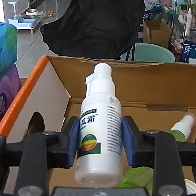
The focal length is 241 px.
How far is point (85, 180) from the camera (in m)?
0.11
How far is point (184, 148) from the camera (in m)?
0.09
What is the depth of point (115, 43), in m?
1.37
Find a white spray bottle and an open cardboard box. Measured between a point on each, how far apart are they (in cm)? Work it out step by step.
White spray bottle: pixel (101, 125), depth ≈ 13.0 cm
Open cardboard box: pixel (167, 83), depth ≈ 29.6 cm
Gap across the image ≈ 8.3 cm
Depth gap = 29.6 - 13.0 = 16.6 cm
Straight-line distance = √(gap across the image² + depth gap²) = √(8.3² + 16.6²) = 18.6 cm
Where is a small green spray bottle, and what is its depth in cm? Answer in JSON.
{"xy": [183, 126], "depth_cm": 24.4}
